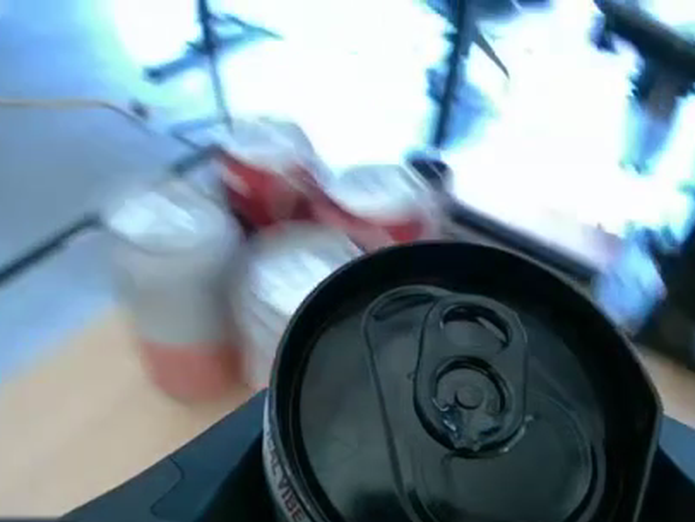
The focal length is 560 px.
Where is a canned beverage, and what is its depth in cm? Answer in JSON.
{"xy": [173, 228], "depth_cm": 26.0}
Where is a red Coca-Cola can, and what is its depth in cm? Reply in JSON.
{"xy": [267, 154], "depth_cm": 30.5}
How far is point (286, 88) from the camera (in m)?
2.59
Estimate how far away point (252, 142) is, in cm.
30.9
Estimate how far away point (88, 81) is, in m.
2.50
